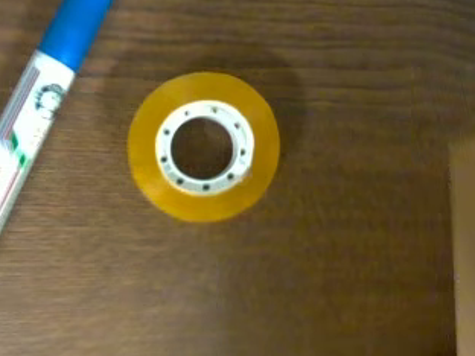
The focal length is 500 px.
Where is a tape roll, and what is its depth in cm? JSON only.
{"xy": [210, 96], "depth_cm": 18.2}
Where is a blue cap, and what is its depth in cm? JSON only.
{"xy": [72, 31], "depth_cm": 17.6}
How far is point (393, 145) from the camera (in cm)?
21.2
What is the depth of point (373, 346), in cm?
22.5
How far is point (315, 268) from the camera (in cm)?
21.6
